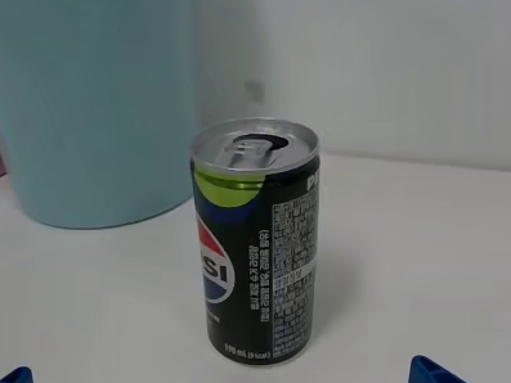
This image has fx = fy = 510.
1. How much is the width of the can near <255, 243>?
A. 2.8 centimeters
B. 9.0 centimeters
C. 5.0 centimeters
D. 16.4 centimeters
C. 5.0 centimeters
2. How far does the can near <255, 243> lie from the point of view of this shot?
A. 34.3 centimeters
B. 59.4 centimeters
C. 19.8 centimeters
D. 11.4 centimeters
C. 19.8 centimeters
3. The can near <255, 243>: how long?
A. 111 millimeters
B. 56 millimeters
A. 111 millimeters
